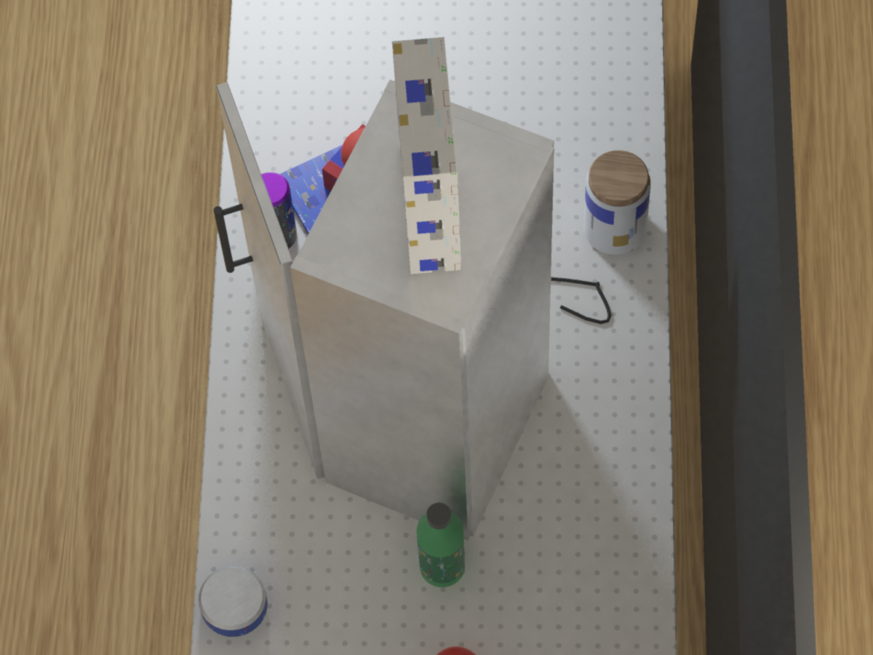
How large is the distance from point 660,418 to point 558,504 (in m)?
0.18

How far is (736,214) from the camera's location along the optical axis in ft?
11.42

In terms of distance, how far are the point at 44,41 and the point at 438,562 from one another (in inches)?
63.03

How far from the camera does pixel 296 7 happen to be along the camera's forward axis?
375.4 cm

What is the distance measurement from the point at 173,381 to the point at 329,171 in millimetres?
777

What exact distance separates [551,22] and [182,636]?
1096 millimetres

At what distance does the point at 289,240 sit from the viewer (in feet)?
11.69

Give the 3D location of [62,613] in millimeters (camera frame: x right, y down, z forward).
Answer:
(-572, 437, 4060)

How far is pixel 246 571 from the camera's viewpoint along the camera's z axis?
334.3 centimetres

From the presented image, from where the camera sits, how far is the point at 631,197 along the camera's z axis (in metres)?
3.44

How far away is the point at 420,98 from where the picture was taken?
2.73 meters

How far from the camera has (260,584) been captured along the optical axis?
10.948ft

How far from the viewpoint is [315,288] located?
2.91m

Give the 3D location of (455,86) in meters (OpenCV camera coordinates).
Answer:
(0.027, -0.335, 3.690)

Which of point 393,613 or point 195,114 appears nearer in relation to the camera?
point 393,613

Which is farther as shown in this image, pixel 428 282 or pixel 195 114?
pixel 195 114

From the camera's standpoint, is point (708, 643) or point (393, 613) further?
point (708, 643)
